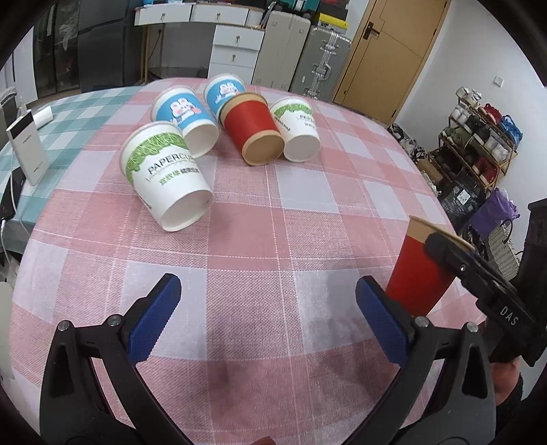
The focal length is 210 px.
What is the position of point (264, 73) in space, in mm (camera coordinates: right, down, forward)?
(-27, -1088, 1346)

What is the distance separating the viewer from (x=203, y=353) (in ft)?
0.413

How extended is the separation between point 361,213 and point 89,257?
31.7 centimetres

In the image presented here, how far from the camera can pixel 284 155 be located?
279 millimetres

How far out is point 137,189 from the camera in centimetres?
15.5

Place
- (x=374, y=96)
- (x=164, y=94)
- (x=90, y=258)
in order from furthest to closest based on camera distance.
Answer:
(x=374, y=96) → (x=164, y=94) → (x=90, y=258)

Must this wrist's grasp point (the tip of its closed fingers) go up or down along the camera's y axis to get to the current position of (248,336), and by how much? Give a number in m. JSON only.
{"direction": "down", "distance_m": 0.058}

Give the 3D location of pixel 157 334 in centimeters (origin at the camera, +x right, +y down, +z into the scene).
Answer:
(-5.1, 5.5, 7.6)

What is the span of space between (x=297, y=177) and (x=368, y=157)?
20.1 cm

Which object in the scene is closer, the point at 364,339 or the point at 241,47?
the point at 364,339

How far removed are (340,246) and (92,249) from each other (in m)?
0.253

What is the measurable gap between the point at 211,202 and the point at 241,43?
60.98 inches

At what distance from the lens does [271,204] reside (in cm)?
23.1

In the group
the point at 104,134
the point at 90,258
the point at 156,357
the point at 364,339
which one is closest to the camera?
the point at 156,357

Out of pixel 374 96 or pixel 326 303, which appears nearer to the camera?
pixel 326 303

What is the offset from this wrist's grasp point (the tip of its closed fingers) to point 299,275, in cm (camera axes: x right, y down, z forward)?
(2.9, 1.9, 5.6)

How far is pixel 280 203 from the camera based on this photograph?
0.775ft

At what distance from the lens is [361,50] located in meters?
1.534

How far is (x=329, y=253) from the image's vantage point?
0.691 ft

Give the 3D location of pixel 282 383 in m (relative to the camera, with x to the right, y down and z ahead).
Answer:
(0.011, 0.128, 0.124)

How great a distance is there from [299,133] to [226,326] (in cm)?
22.9

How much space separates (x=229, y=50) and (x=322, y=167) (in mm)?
1465

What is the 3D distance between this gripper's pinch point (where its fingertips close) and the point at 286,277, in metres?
0.058

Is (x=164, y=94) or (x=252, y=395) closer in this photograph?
(x=252, y=395)

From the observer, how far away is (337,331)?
0.160m

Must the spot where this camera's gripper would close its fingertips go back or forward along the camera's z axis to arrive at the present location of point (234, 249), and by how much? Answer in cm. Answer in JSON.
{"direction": "forward", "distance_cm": 5.6}

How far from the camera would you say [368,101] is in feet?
6.748
